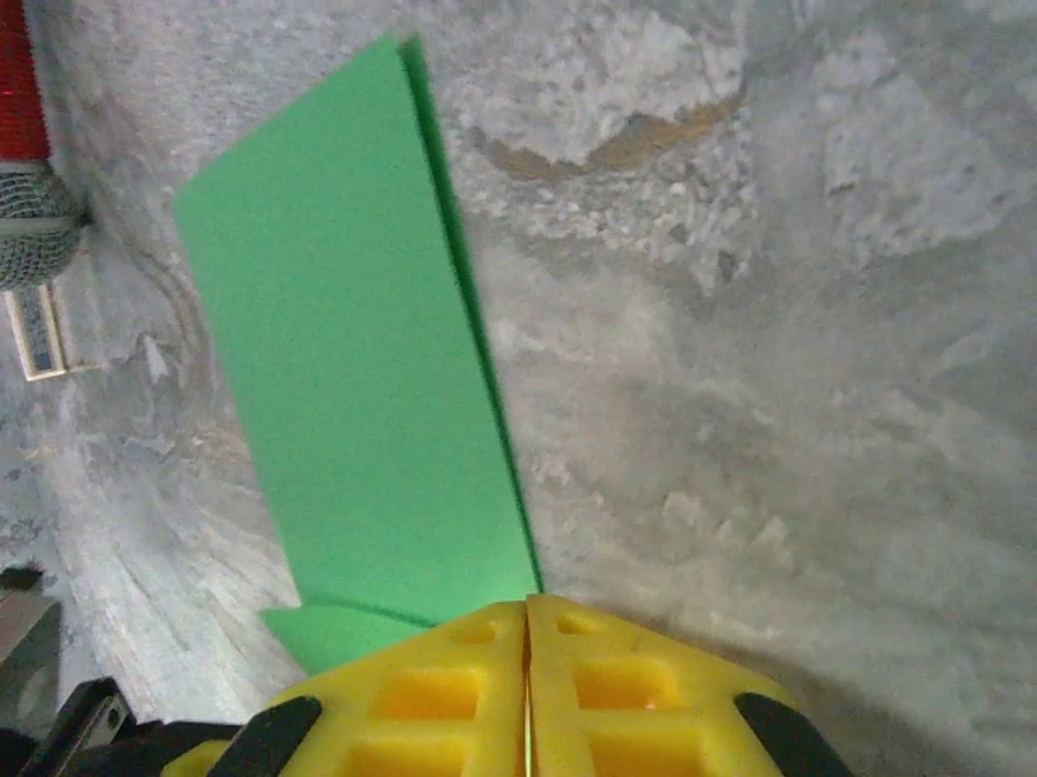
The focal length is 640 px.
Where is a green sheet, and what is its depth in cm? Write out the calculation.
Position in the image: (321, 235)
Edge pixels: (291, 105), (410, 621)
Span in pixels = √((410 - 291)² + (621 - 105)²) = 530 px
Physical span ≈ 10.9 cm
Depth = focal length · physical span / span in pixels = 640 · 10.9 / 530 = 13.2 cm
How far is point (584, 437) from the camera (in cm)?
8.9
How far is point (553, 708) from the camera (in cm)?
6.2
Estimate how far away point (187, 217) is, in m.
0.173
